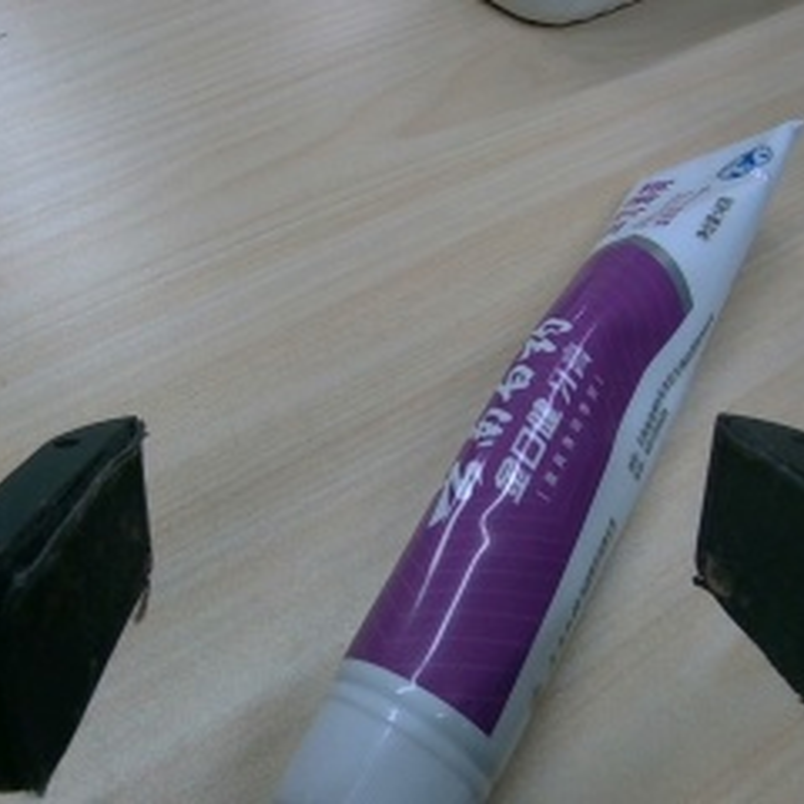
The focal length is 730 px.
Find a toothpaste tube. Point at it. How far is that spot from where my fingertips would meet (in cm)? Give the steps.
Where the fingertips would meet: at (430, 450), depth ≈ 11.4 cm
Toothpaste tube: at (420, 725), depth ≈ 10.2 cm
Ahead = object depth - fingertip depth = 10.2 - 11.4 = -1.2 cm
Right of the fingertips ≈ -0.2 cm
Down from the fingertips ≈ 3.8 cm
Straight-line distance = √(ahead² + right² + down²) = √((-1.2)² + (-0.2)² + 3.8²) = 4.0 cm
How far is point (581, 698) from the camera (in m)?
0.13
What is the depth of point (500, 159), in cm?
22.6
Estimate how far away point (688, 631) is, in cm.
13.4
